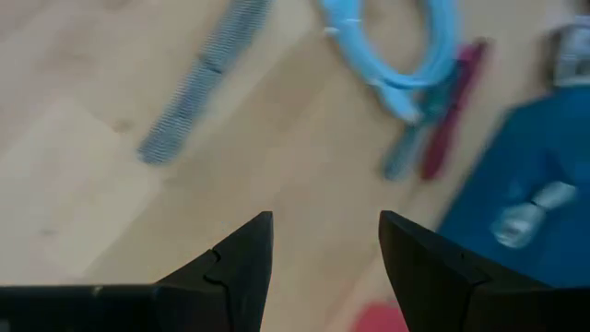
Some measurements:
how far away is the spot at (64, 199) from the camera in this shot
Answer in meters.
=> 0.213
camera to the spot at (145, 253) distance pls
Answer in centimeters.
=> 23.0
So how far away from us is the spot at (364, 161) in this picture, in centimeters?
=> 29.4
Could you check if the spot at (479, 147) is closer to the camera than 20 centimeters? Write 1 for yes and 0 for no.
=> 0
